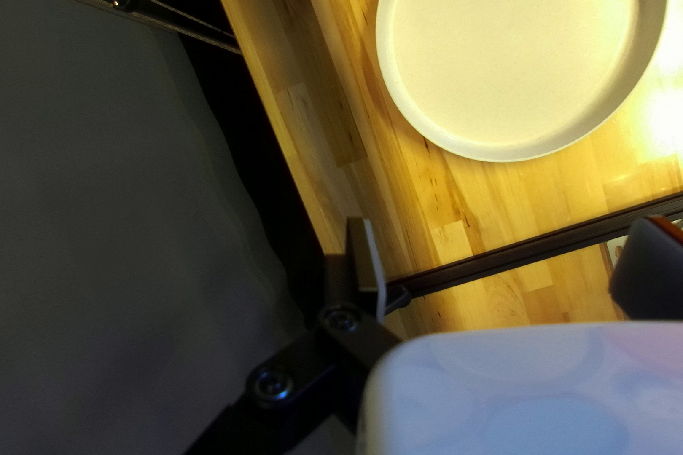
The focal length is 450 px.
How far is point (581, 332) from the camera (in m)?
0.08
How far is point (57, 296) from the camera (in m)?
0.35
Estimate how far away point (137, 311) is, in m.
0.41
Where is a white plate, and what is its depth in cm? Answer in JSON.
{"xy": [497, 76], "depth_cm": 43.3}
